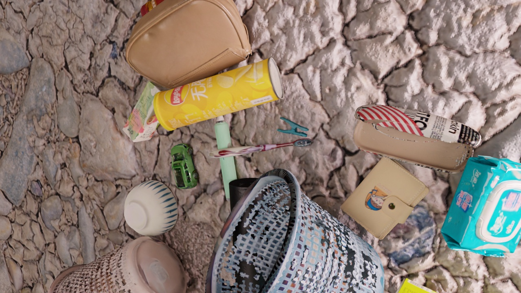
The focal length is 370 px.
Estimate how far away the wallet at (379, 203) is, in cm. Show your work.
Edges: (407, 170), (361, 226)
True size parallel to the image plane ~ 11.1 cm
Size in the image = sqrt((407 - 361)**2 + (226 - 170)**2) = 72 px
Distance from the camera = focal length * true size / size in the image = 370 * 11.1 / 72 = 57.0 cm
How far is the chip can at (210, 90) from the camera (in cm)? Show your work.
Edges: (155, 115), (281, 76)
True size parallel to the image plane ~ 22.1 cm
Size in the image = sqrt((281 - 155)**2 + (115 - 76)**2) = 132 px
Distance from the camera = focal length * true size / size in the image = 370 * 22.1 / 132 = 61.9 cm
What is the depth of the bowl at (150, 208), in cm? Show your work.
Edges: (150, 180), (150, 236)
True size parallel to the image plane ~ 11.6 cm
Size in the image = 236 - 180 = 56 px
Distance from the camera = focal length * true size / size in the image = 370 * 11.6 / 56 = 76.6 cm
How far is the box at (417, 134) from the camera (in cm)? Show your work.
Edges: (355, 113), (479, 145)
True size parallel to the image plane ~ 18.2 cm
Size in the image = sqrt((479 - 355)**2 + (145 - 113)**2) = 128 px
Distance from the camera = focal length * true size / size in the image = 370 * 18.2 / 128 = 52.6 cm
